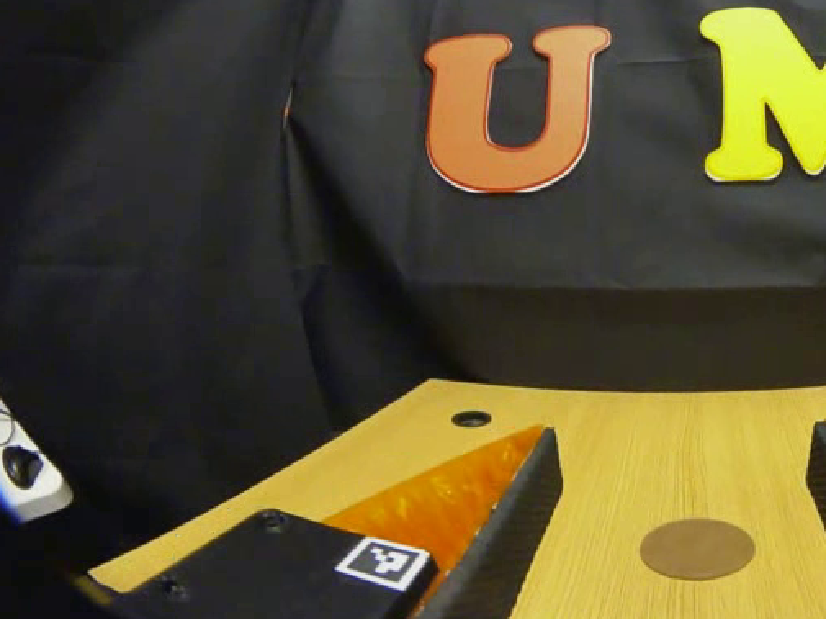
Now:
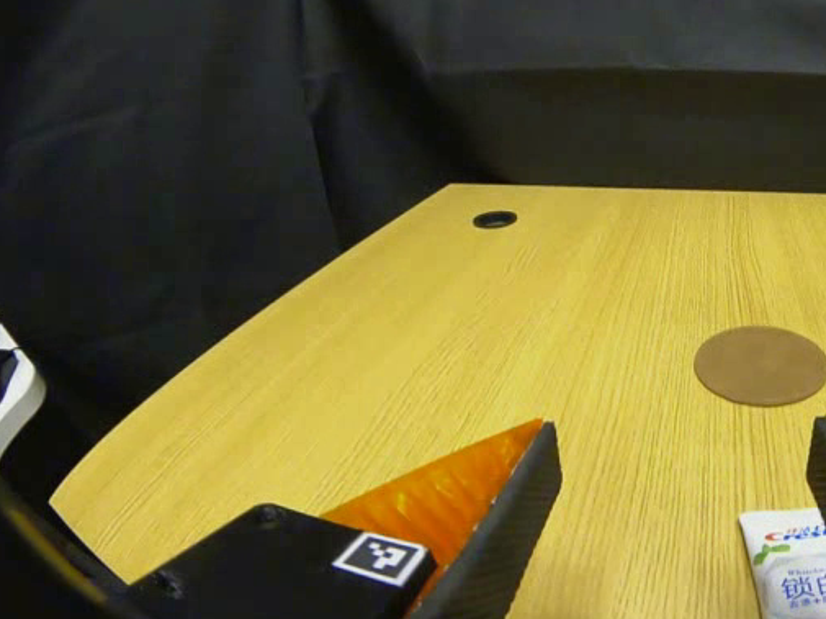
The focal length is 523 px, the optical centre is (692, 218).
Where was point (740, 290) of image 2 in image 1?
[685, 488]
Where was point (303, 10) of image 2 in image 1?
[292, 199]
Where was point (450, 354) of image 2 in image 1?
hidden
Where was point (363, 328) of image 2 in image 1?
hidden
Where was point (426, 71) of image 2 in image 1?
[405, 274]
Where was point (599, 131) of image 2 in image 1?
[563, 339]
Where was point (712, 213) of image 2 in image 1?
[667, 416]
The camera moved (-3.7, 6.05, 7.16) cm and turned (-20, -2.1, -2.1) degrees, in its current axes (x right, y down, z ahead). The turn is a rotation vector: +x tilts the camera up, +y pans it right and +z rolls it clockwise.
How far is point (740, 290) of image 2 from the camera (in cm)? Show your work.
In image 1: (685, 488)
Lens distortion: too large to triangulate
Depth by eye ≈ 42.2 cm
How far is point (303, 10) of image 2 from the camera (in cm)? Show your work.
In image 1: (292, 199)
Lens distortion: too large to triangulate
Depth by eye ≈ 54.1 cm
